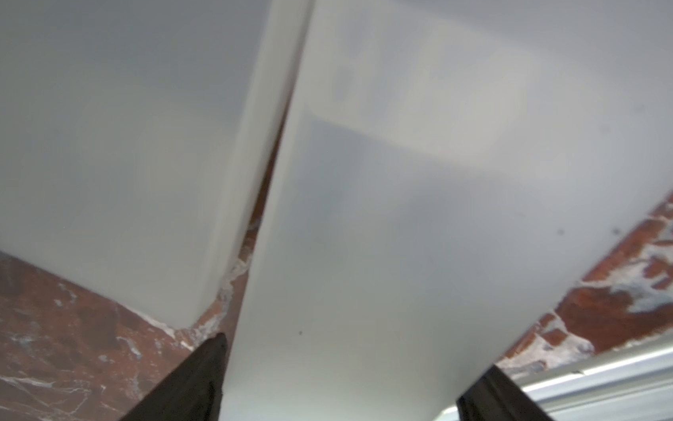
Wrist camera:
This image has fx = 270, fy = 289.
is pixel (24, 173) closer than 0.04 meters to the camera
1: Yes 2: No
2
How far is pixel (467, 391) from me, looking through this camera?
1: 0.080 meters 2: 0.030 meters 3: 0.049 meters
1
Camera-wise, pixel (62, 195) or pixel (80, 328), which is closer?
1: pixel (62, 195) 2: pixel (80, 328)
1
For this photo, is pixel (20, 413) or pixel (639, 258) closer to the camera?
1: pixel (20, 413) 2: pixel (639, 258)
2
